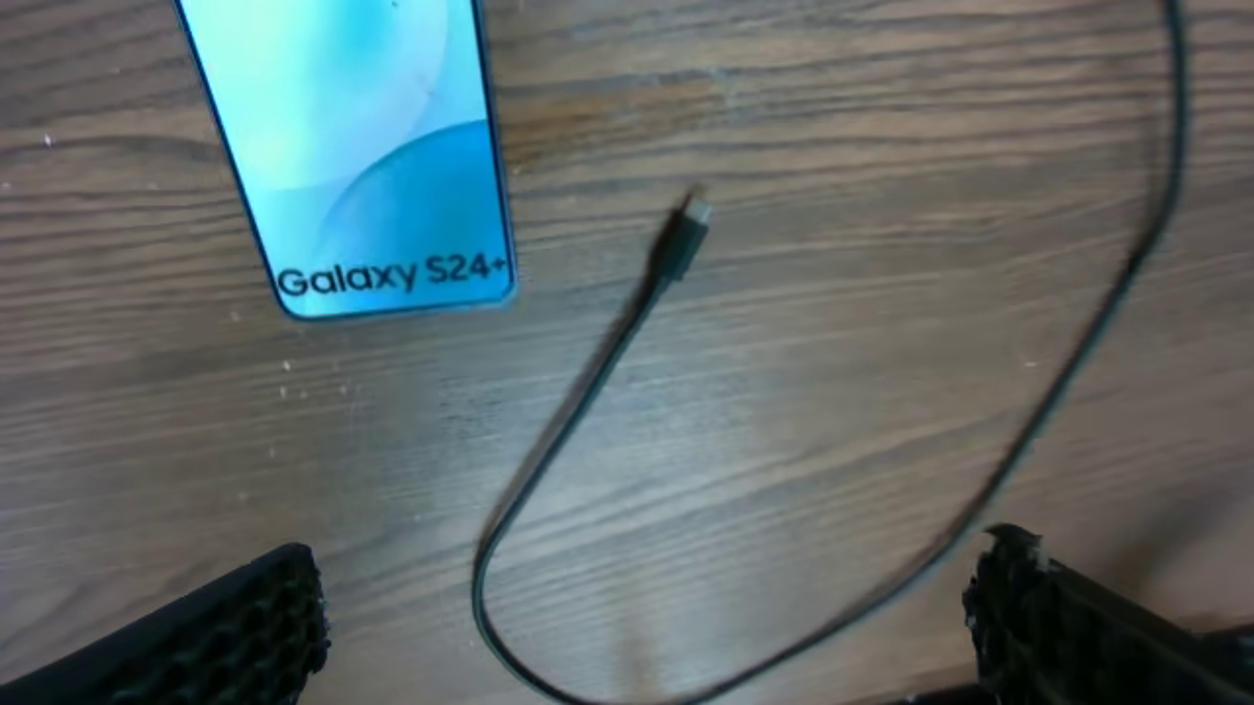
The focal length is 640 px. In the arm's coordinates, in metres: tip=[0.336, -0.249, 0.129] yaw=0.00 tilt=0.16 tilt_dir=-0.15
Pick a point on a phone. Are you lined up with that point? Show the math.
Phone: at (345, 79)
Where the gripper would land: (563, 267)
Offset right in the picture ≈ -0.057 m
Offset up in the picture ≈ 0.060 m
Picture right, in the arm's axes = (cos(yaw), sin(yaw)) = (cos(0.00), sin(0.00)) = (1.000, 0.000)
Picture up, in the arm's axes = (-sin(yaw), cos(yaw)) = (0.000, 1.000)
Move = offset right * picture right + offset up * picture up = -0.057 * (1.000, 0.000) + 0.060 * (0.000, 1.000) = (-0.057, 0.060) m
Goal = tip + move = (0.336, -0.249) + (-0.057, 0.060) = (0.279, -0.189) m
Length of the move = sqrt((-0.057)^2 + 0.060^2) = 0.083 m
Lined up (within 0.02 m)? 0.083 >= 0.02, so no
